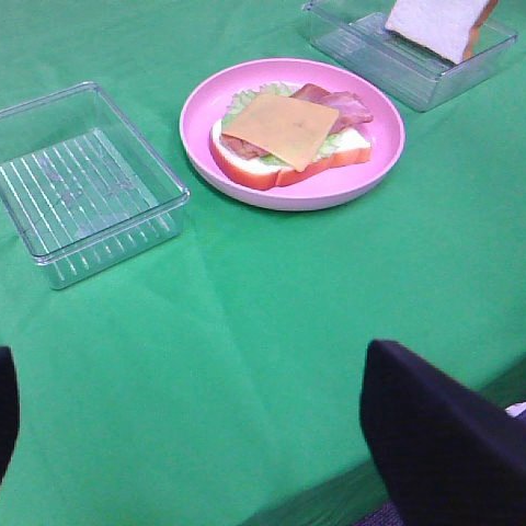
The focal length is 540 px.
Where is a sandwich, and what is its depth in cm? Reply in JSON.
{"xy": [281, 134], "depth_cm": 50.6}
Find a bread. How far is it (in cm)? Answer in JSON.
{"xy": [444, 26], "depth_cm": 61.0}
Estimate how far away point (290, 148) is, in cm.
49.6
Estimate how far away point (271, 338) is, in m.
0.402
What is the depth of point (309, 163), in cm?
49.0
